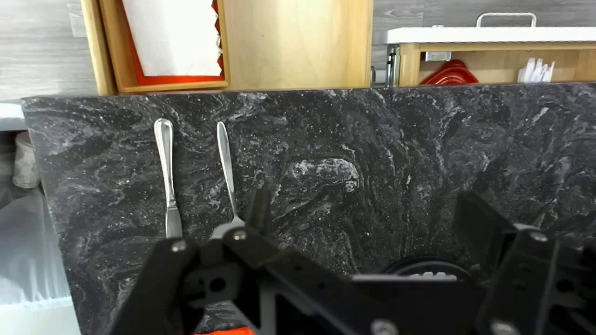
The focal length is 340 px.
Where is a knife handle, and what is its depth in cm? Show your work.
Pixel: (162, 126)
Endpoints: (162, 118), (171, 204)
Size in pixels = sqrt((171 - 162)^2 + (204 - 118)^2) = 86 px
Physical size: about 11.0 cm
Distance = focal length * physical size / size in pixels = 340 * 11.0 / 86 = 43.5 cm
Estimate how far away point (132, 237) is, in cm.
44.7
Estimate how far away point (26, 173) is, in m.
0.921
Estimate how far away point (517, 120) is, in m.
0.487
